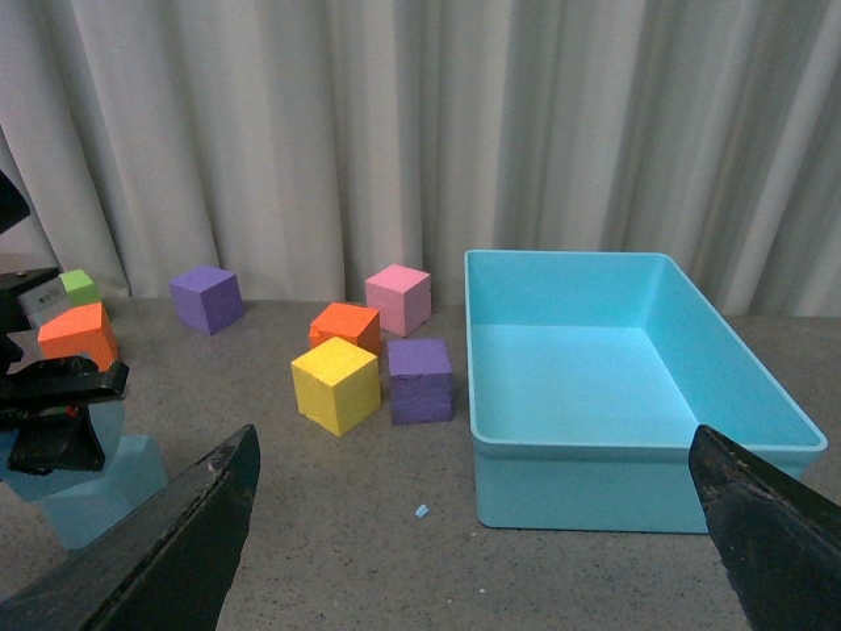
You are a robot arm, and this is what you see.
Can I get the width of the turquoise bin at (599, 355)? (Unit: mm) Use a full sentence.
Side to side, the width of the turquoise bin at (599, 355) is about 275 mm.

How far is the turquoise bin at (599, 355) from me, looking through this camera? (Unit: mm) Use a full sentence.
The turquoise bin at (599, 355) sits 607 mm from the camera.

